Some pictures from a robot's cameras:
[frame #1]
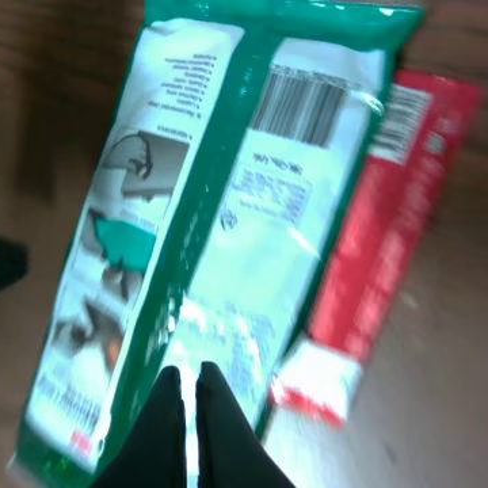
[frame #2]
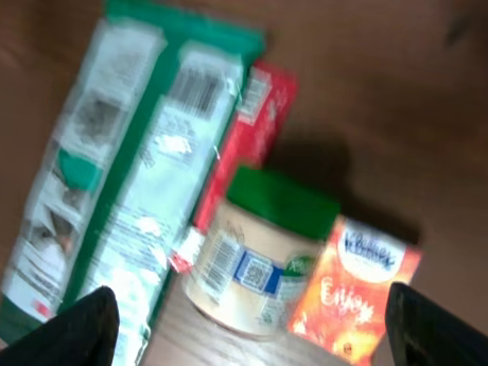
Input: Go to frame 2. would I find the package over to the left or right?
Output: Right
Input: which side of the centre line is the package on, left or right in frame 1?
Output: Right
